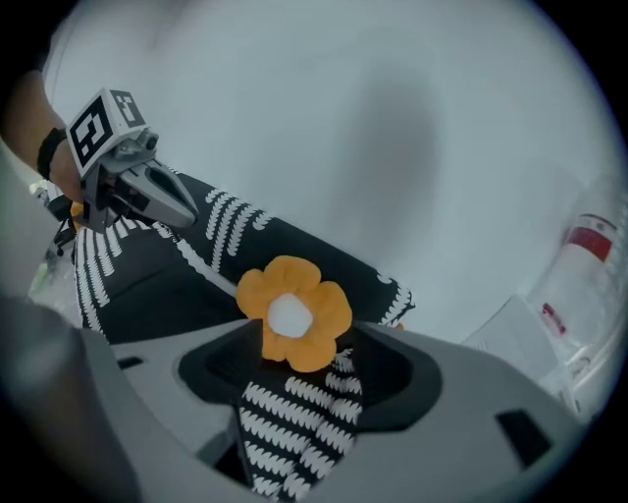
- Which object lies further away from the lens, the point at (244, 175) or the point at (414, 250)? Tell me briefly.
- The point at (244, 175), I'd say.
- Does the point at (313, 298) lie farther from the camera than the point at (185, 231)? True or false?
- False.
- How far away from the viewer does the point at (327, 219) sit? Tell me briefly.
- 40.0 cm from the camera.
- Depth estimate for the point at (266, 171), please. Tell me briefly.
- Its depth is about 41.7 cm.
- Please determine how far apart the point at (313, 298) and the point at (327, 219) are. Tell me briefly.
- It comes to 20.9 cm.
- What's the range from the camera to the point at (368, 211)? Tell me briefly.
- Close to 34.8 cm.
